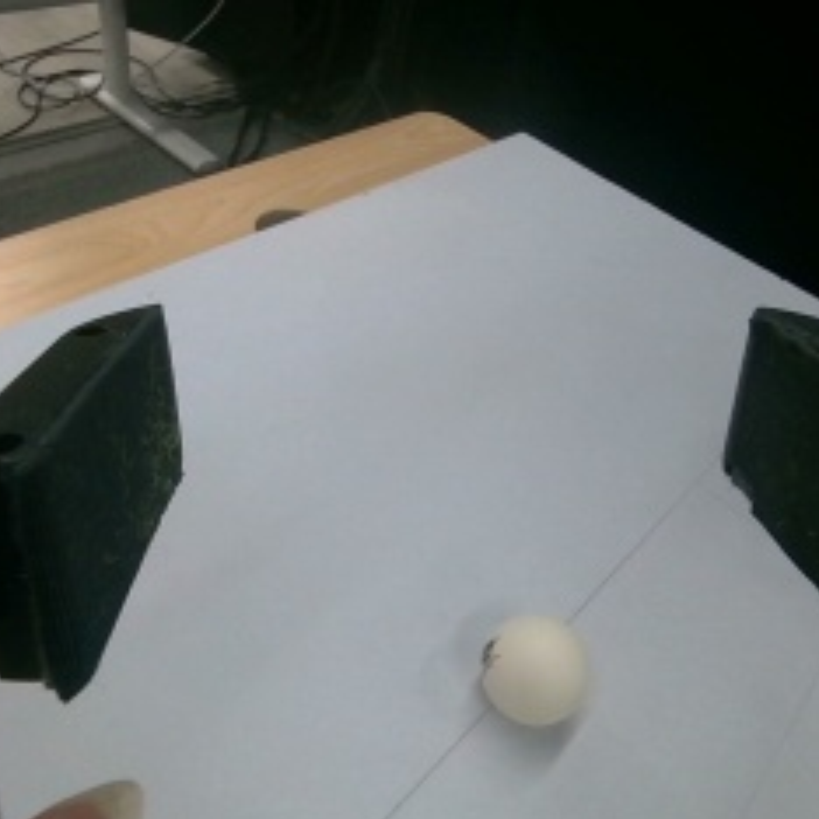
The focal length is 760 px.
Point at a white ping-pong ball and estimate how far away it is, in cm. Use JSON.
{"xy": [537, 673], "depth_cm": 26.9}
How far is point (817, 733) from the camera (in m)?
0.31
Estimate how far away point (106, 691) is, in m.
0.27
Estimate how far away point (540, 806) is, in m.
0.27
